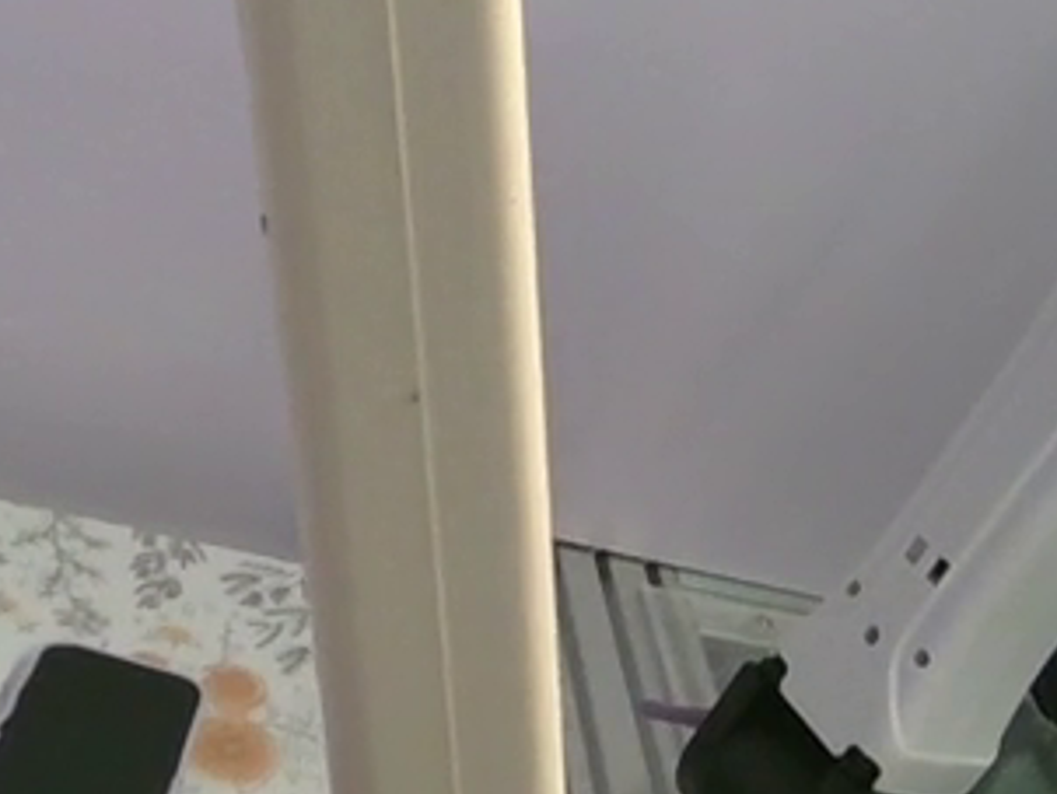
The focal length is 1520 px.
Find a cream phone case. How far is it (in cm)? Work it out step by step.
Pixel: (393, 431)
Edges: (297, 447), (549, 430)
Size in pixels = √((549 - 297)² + (447 - 430)²) = 253 px
Real size ≈ 1.2 cm
Depth = focal length × real size / size in pixels = 1520 × 1.2 / 253 = 7.2 cm
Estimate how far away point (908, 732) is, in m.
0.461
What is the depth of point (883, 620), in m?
0.469
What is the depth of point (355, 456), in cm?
7.1
